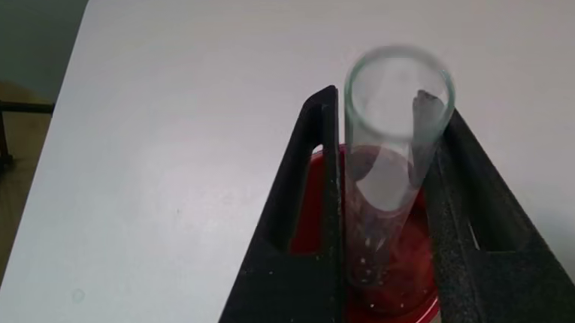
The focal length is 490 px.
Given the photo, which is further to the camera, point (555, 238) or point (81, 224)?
point (81, 224)

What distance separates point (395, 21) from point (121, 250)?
240 mm

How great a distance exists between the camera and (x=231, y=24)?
36.0cm

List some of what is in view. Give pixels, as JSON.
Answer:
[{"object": "dark red cup", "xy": [420, 304]}, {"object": "clear test tube", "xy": [398, 79]}]

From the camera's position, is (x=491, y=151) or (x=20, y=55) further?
(x=20, y=55)

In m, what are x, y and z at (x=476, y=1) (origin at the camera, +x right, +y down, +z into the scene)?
(0.124, -0.105, 0.299)

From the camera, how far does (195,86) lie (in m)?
0.357

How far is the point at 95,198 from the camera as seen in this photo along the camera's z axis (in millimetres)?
360

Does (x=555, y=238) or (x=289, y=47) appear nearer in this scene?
(x=555, y=238)

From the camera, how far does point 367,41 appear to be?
0.319m

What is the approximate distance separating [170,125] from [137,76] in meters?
0.054

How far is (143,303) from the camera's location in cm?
32.7

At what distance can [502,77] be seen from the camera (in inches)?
11.13

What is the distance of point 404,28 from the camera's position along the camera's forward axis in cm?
31.2

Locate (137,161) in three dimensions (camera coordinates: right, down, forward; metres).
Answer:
(-0.105, -0.001, 0.356)

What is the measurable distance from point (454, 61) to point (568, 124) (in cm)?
7.7

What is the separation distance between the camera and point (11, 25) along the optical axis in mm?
571

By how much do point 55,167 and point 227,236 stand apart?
15.4 centimetres
